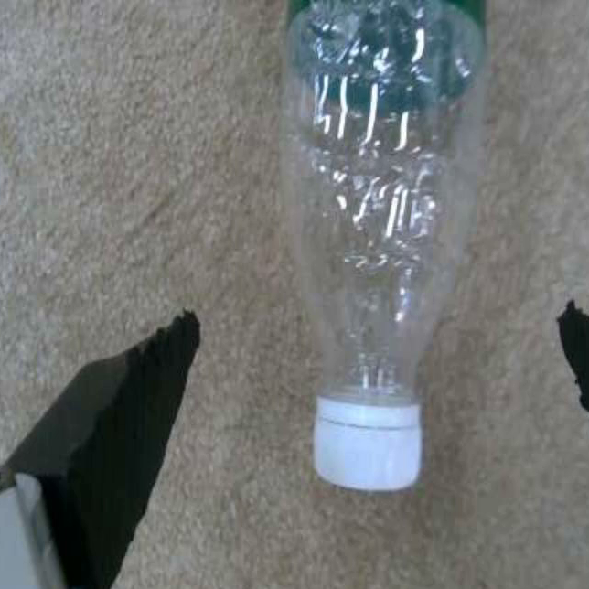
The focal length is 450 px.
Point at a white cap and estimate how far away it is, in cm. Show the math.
Location: (367, 444)
Opposite edges: (314, 441), (421, 449)
Size in the image = √((421 − 314)² + (449 − 441)²) = 107 px
Real size ≈ 2.9 cm
Distance = focal length × real size ÷ size in the image = 450 × 2.9 ÷ 107 = 12.2 cm
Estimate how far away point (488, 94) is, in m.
0.149
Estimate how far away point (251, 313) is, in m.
0.160
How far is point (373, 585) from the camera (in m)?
0.149
